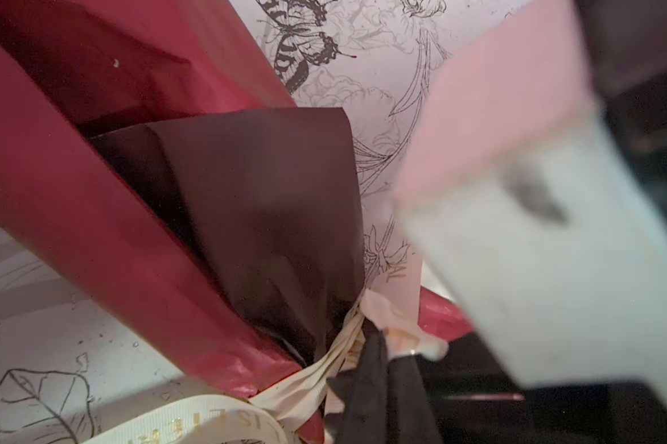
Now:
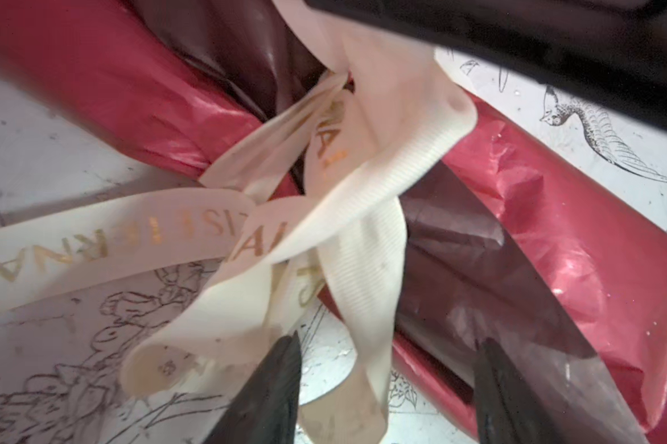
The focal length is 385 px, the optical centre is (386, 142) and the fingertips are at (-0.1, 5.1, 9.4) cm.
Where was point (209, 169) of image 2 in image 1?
[256, 397]
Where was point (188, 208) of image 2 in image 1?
[225, 408]
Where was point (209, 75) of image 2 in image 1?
[269, 336]
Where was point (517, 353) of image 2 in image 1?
out of view
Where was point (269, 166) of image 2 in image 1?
[304, 404]
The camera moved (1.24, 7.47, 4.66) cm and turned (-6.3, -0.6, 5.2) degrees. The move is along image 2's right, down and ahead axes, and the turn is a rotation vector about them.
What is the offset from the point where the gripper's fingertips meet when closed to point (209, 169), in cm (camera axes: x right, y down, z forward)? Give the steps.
In image 1: (256, 397)
Lens distortion: small, but non-square pixels can throw off triangulation
Depth ≈ 11.9 cm
Right of the camera = (x − centre x) × depth / focal length = (209 − 386) × 11.9 / 385 = -5.5 cm
Down from the camera = (y − centre y) × depth / focal length = (169 − 142) × 11.9 / 385 = 0.8 cm
Offset = (right, down, depth) − fingertips = (-5.5, 0.8, 11.9) − (-0.1, 5.1, 9.4) = (-5.4, -4.3, 2.5) cm
Would the fingertips close on that exact spot? no
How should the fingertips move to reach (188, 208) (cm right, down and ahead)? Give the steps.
In image 1: (225, 408)
Lens distortion: small, but non-square pixels can throw off triangulation
Depth ≈ 13.2 cm
Right of the camera ≈ -6.8 cm
Down from the camera ≈ 2.1 cm
Offset = (right, down, depth) − fingertips = (-6.8, 2.1, 13.2) − (-0.1, 5.1, 9.4) = (-6.7, -3.0, 3.8) cm
Would the fingertips close on that exact spot? no
